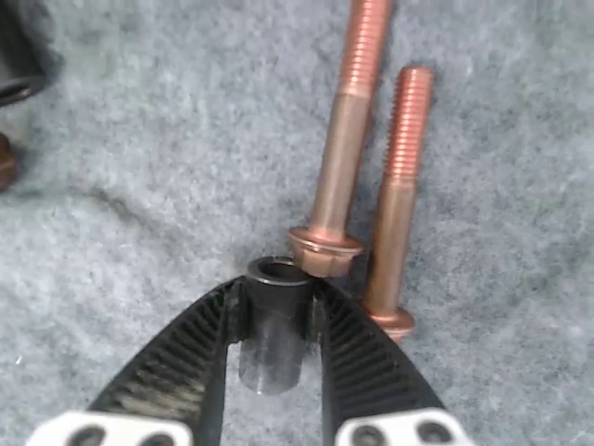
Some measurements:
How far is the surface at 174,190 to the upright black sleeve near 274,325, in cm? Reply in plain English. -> The upright black sleeve near 274,325 lies at a distance from the surface at 174,190 of about 4.9 cm.
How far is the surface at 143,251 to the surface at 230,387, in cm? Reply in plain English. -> The surface at 230,387 lies at a distance from the surface at 143,251 of about 5.5 cm.
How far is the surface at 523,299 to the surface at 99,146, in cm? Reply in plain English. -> The surface at 99,146 lies at a distance from the surface at 523,299 of about 13.9 cm.
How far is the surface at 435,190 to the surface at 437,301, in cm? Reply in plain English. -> The surface at 437,301 lies at a distance from the surface at 435,190 of about 3.5 cm.
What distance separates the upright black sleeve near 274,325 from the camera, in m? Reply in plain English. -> The distance from the camera to the upright black sleeve near 274,325 is 0.116 m.
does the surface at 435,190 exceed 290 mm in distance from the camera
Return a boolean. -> False
